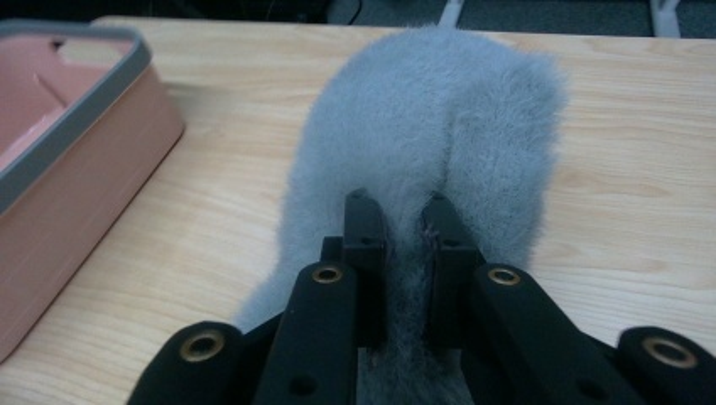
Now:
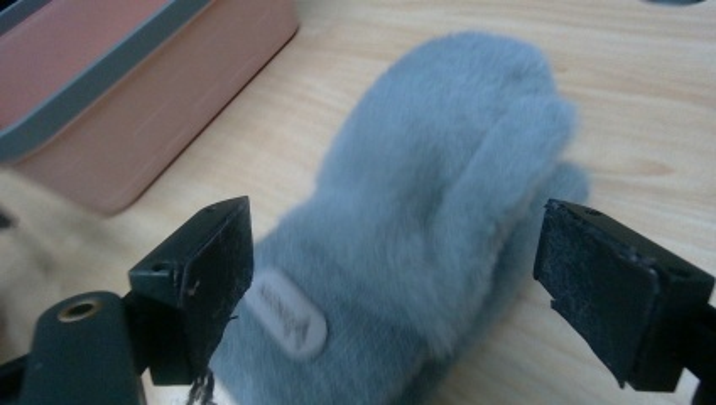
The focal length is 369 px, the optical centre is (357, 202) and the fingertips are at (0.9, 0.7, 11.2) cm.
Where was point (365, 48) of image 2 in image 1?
[255, 146]
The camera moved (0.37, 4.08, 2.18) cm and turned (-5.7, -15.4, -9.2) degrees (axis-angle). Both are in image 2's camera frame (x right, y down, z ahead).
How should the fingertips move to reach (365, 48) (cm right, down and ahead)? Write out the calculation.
Same point in image 1: (255, 146)
Lens distortion: small
With the camera's turn undone = (255, 146) rotated by (5.7, 15.4, 9.2) degrees = (368, 103)
Shift in y = 103 - 48 = 55 px
Pixels from centre = 103 - 202 = -99 px
Depth = (focal length * move down - pixels from centre * move ahead) / shift = (369 * 4.08 - (-99) * 2.18) / 55 = (1505.52 - (-215.82)) / 55 = 1721.34 / 55 = 31.3 cm
Right of the camera: about 0.7 cm
Down from the camera: about -13.2 cm
Offset = (right, down, depth) - fingertips = (0.7, -13.2, 31.3) - (0.9, 0.7, 11.2) = (-0.2, -13.9, 20.1) cm
Would the fingertips close on that exact spot? no
